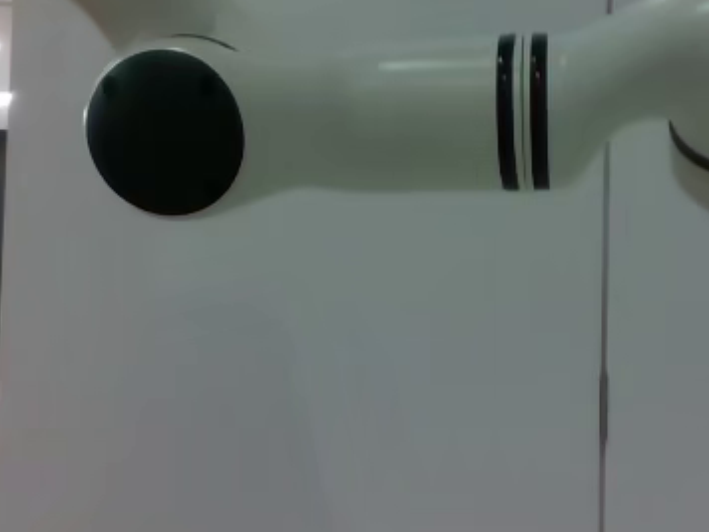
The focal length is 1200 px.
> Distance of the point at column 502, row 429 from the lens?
~788 millimetres
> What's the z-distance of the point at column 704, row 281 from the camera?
~789 millimetres
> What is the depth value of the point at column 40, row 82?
~793 millimetres
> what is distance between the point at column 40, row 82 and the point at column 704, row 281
~453 millimetres
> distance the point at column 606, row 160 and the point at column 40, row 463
~414 millimetres
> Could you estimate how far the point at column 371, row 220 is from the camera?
~792 millimetres
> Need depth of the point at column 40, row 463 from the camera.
~789 millimetres
